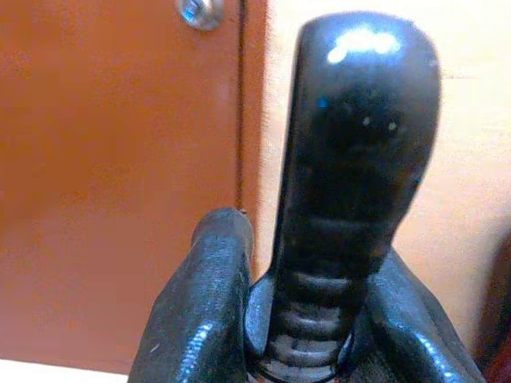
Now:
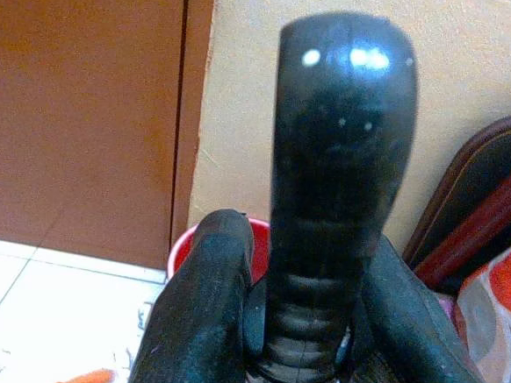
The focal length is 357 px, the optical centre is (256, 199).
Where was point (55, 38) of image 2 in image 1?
[150, 209]
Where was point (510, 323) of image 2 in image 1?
out of view
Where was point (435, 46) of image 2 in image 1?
[451, 173]
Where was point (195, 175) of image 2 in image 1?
hidden
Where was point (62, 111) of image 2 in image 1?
[153, 260]
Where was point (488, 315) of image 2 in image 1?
out of view
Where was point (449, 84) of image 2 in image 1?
[474, 199]
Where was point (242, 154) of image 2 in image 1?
hidden
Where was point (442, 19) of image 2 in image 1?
[452, 154]
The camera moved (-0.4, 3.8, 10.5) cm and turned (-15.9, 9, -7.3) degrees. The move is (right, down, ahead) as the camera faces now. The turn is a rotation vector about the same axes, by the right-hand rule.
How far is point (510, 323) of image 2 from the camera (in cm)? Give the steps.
Same point in image 1: out of view, so can't triangulate
Depth ≈ 47.5 cm
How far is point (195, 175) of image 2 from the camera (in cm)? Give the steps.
Same point in image 1: hidden, so can't triangulate
Depth ≈ 67.8 cm
